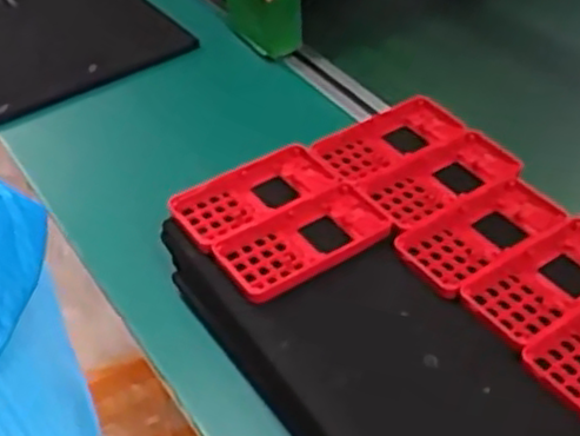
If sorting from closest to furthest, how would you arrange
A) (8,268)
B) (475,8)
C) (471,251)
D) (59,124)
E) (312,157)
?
(8,268) → (471,251) → (312,157) → (59,124) → (475,8)

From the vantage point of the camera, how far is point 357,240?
590mm

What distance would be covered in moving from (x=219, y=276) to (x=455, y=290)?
165mm

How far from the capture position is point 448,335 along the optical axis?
0.534 m

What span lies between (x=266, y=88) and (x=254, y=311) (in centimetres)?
36.4

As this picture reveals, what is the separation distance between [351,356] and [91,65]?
1.679 ft

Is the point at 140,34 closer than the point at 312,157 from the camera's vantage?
No

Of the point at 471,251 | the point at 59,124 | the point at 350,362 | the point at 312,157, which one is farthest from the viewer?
the point at 59,124

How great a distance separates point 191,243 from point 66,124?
34.2cm

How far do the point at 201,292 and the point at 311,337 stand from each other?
0.339 feet

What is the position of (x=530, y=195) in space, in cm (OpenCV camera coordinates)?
(18.2, -1.7, 61.5)

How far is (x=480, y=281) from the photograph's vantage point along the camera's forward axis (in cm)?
55.8

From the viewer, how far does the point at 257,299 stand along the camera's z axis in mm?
558

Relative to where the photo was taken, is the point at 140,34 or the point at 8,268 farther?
the point at 140,34

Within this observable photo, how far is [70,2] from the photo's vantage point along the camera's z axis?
97.8cm

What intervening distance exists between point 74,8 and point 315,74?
0.314m

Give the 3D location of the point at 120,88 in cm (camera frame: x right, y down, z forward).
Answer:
(-18.1, -13.8, 88.3)

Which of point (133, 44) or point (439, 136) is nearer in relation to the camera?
point (439, 136)

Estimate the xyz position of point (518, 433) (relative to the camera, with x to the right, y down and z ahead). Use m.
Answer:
(0.133, 0.125, 0.470)

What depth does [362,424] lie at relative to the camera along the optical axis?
19.25 inches

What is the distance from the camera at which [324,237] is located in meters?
0.611

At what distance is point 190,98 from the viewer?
0.872 metres

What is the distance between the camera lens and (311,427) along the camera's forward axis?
506 mm
